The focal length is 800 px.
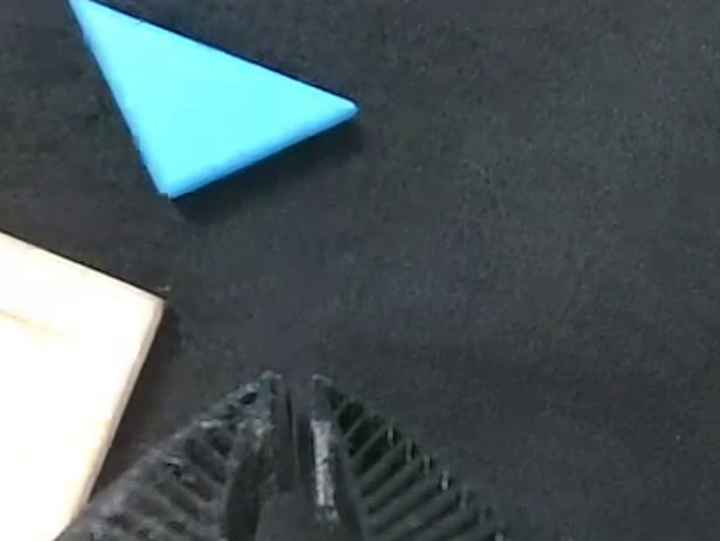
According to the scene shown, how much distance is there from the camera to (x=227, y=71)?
12.9 centimetres

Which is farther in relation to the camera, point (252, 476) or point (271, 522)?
point (271, 522)

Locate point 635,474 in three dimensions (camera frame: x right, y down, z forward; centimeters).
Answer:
(5.0, 3.7, 14.4)

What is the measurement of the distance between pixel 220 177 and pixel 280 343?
0.099 ft

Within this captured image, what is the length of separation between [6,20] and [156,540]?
9.0 centimetres

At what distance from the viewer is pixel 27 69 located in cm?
13.4

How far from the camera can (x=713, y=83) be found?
0.144 m

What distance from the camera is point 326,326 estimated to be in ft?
0.457

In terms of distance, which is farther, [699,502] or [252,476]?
[699,502]

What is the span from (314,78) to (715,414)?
0.093 metres

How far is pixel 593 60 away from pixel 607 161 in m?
0.018

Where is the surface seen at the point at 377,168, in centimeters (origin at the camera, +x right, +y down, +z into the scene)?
(0.3, -1.8, 13.9)

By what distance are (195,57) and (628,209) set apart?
7.9 cm

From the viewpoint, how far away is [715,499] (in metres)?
0.145

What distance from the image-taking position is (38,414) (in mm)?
133

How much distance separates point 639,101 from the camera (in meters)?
0.143

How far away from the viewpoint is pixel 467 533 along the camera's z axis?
0.096 metres

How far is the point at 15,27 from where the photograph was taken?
0.134 meters

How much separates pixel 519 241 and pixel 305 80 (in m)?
0.046

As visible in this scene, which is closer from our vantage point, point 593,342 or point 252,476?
point 252,476

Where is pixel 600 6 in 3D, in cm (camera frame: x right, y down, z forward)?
(4.2, -4.6, 14.2)
